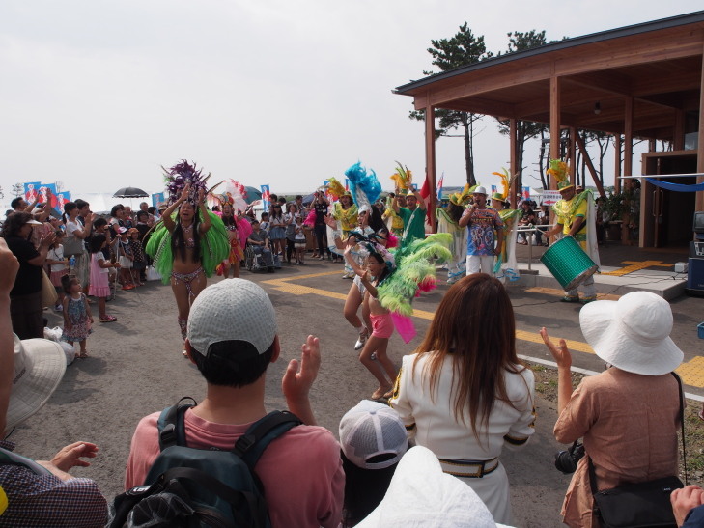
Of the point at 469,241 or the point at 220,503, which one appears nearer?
the point at 220,503

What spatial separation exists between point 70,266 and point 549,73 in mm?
10531

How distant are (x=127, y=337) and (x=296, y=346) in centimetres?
238

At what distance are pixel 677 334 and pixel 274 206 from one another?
10.1m

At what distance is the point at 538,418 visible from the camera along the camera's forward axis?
4311 mm

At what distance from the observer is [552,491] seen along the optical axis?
10.8 ft

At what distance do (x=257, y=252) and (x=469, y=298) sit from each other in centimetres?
1101

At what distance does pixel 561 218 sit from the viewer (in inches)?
330

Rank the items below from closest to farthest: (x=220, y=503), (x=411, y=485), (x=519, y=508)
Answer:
(x=411, y=485) → (x=220, y=503) → (x=519, y=508)

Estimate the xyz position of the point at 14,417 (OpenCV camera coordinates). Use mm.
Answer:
(-1117, 507, 1702)

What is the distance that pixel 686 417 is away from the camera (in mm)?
4107

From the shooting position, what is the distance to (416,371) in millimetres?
2049

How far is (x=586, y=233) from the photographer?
838 centimetres

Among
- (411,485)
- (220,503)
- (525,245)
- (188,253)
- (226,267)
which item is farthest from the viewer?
(525,245)

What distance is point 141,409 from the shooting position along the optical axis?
4.60 metres

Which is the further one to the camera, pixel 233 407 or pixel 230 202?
pixel 230 202

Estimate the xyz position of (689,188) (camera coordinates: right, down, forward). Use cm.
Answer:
(548, -122, 834)

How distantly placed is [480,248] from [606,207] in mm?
8531

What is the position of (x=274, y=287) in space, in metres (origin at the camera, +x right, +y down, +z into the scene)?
(-1.58, 0.47, 10.52)

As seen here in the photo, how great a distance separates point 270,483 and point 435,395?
2.79 feet

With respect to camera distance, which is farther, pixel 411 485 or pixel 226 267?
pixel 226 267

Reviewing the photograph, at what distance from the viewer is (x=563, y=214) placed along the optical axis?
8325mm

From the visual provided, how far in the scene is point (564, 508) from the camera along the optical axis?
84.3 inches
